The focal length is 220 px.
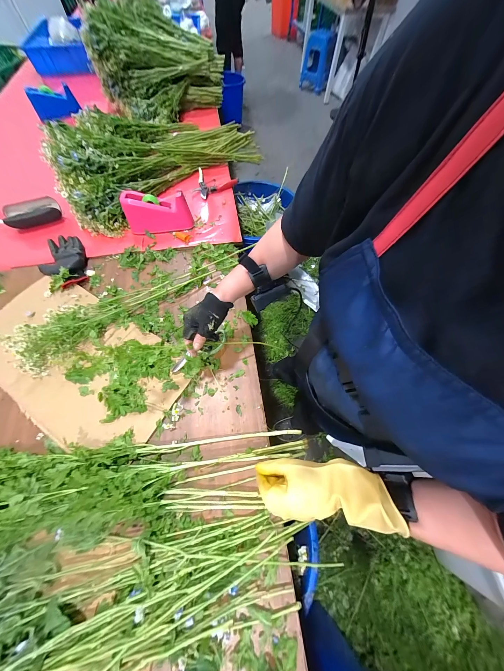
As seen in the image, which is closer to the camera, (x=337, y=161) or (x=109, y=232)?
(x=337, y=161)

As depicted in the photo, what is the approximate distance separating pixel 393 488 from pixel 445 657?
1.147 metres

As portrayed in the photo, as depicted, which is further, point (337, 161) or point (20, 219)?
point (20, 219)

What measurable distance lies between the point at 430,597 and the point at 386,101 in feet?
4.985

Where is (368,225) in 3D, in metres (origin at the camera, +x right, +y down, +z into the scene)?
(0.105, -0.100, 0.198)

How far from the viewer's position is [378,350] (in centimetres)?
19.5

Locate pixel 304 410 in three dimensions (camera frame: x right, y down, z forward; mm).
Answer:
(294, 416, 1217)

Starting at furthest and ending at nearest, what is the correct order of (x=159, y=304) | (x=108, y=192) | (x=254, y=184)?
(x=254, y=184), (x=108, y=192), (x=159, y=304)

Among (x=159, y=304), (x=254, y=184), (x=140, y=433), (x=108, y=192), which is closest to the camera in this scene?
(x=140, y=433)

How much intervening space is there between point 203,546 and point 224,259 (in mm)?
694

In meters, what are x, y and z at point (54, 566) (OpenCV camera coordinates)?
(-0.338, 0.396, 0.373)

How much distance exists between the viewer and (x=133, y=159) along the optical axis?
79.3cm

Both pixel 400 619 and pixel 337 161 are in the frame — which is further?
pixel 400 619

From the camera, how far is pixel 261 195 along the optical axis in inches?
53.49

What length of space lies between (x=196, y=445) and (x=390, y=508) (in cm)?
34.9

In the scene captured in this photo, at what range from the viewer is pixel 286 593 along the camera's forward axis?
0.373 m

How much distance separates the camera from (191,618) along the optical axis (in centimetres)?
34.9

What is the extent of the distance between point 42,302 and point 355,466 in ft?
2.807

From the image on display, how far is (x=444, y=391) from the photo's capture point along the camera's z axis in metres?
0.163

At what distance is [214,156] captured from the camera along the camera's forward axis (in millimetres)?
945

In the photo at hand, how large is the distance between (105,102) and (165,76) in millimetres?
1061

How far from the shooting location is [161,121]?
107.0cm

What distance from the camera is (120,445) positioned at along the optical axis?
1.492 feet
